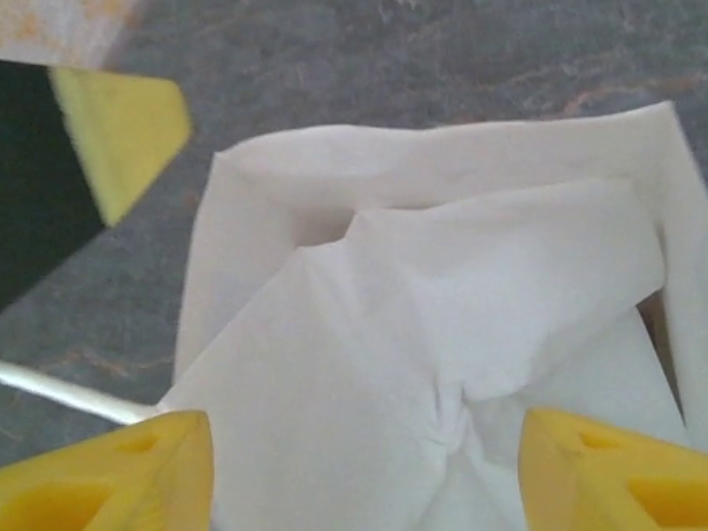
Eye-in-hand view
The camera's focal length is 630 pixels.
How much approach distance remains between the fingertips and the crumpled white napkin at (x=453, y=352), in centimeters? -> 10.2
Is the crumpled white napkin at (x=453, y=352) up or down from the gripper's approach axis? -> down
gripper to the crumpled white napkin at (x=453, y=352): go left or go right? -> right
